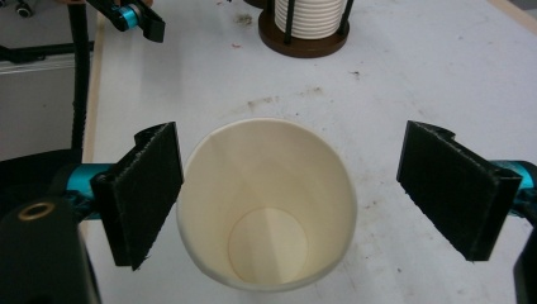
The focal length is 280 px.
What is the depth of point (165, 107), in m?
0.258
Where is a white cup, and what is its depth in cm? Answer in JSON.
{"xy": [267, 207], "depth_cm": 20.1}
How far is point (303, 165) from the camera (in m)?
0.146
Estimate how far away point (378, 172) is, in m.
0.220
